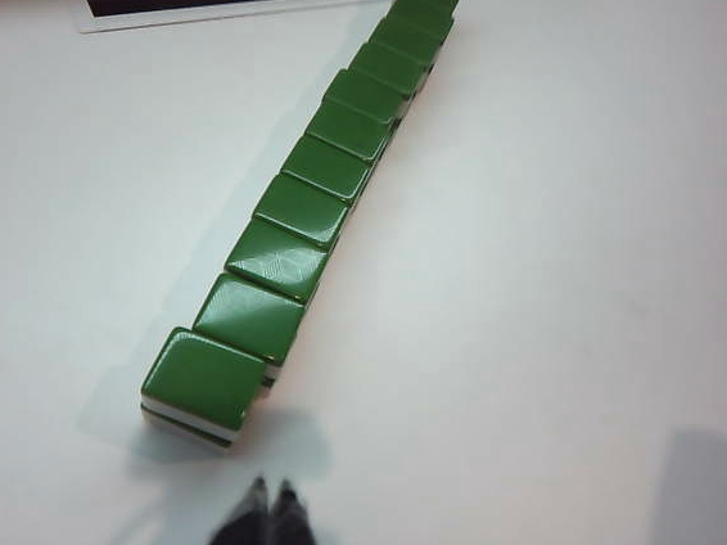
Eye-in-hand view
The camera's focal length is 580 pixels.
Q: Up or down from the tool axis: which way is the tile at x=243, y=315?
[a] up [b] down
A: b
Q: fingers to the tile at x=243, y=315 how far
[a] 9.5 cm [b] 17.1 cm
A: b
